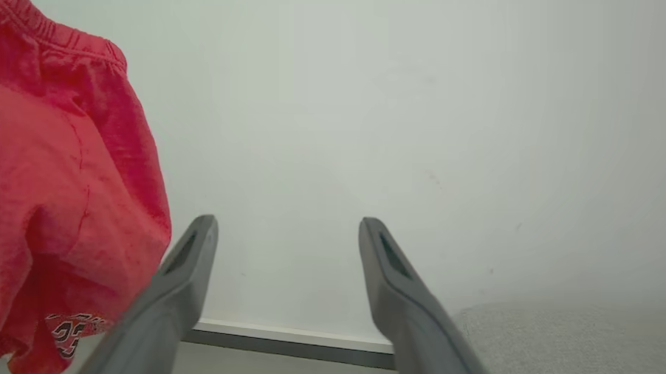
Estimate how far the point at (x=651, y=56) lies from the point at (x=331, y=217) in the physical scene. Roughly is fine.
55 cm.
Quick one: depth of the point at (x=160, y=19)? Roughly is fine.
60 cm.
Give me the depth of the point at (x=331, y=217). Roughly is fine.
69 cm.
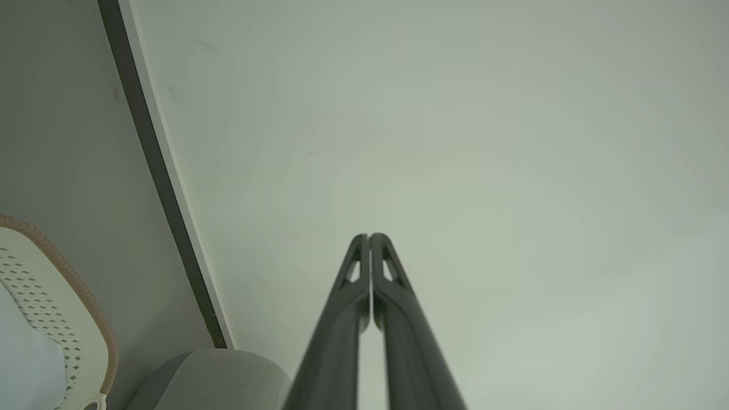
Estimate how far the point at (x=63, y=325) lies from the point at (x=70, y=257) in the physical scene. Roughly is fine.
15 cm.
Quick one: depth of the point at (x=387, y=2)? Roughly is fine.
52 cm.
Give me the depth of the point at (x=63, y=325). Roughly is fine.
38 cm.
